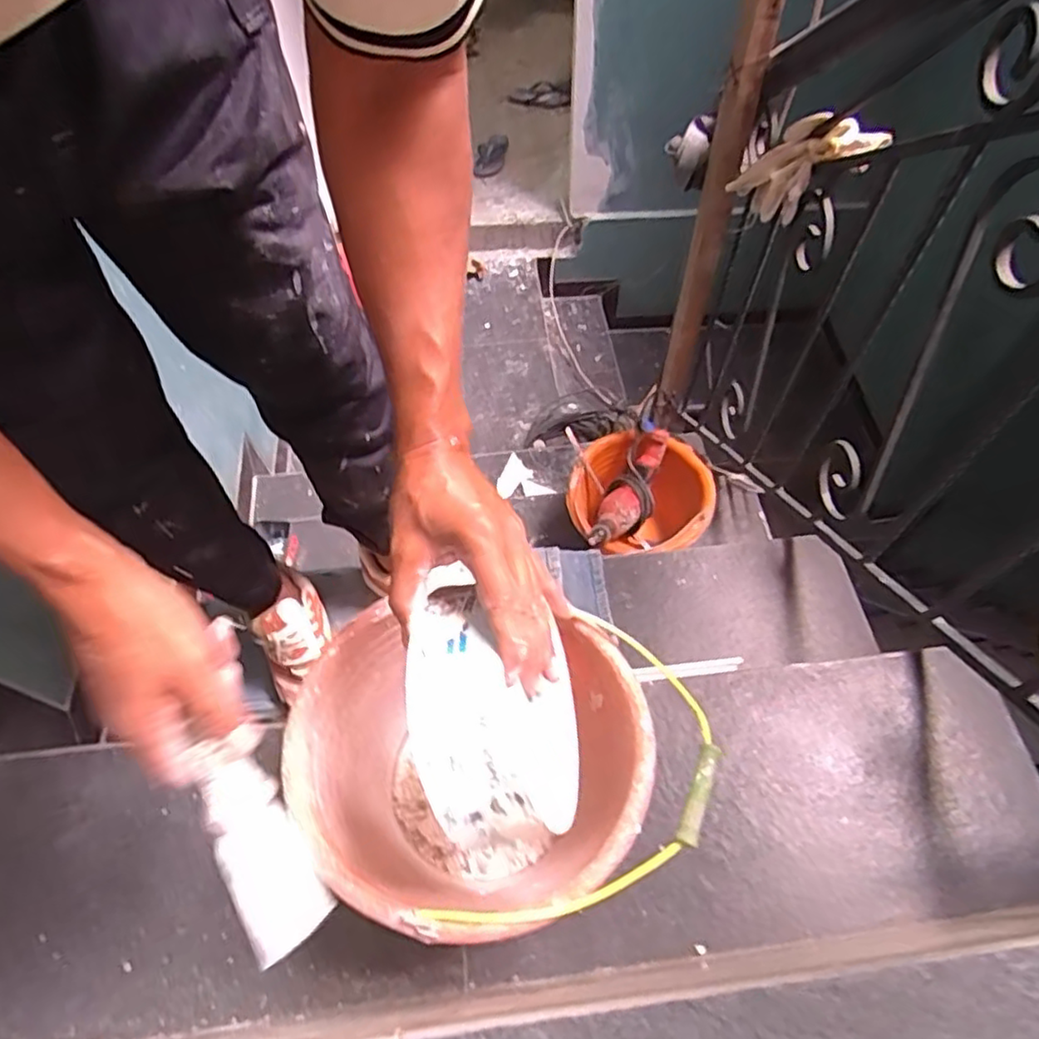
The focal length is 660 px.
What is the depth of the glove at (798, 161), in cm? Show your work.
Edges: (763, 223), (880, 130)
Real span ≈ 21.0 cm
Apparent span = √((880 - 763)² + (223 - 130)²) = 149 px
Distance = focal length · real span / apparent span = 660 · 21.0 / 149 = 93.0 cm
